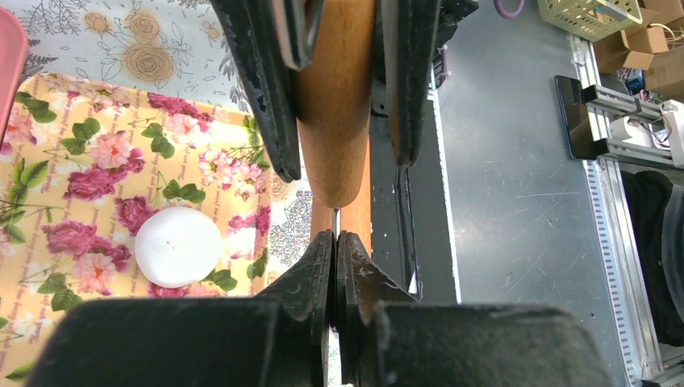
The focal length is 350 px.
When the smooth white dough is spotted before the wooden handle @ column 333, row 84 during a straight side-to-side glance across the photo, toward which side, right or left, is the glance moving?
Answer:
right
If a ripple spread out evenly in all directions from the camera, which object would it pass second, the smooth white dough or the wooden handle?
Answer:
the smooth white dough
With pixel x growing to the right, is the x of the smooth white dough minus the x of the wooden handle negative or positive?
Answer:
negative
Cropping away the lower part of the picture bit by bit, which of the smooth white dough or the wooden handle is the last to remain?
Answer:
the wooden handle
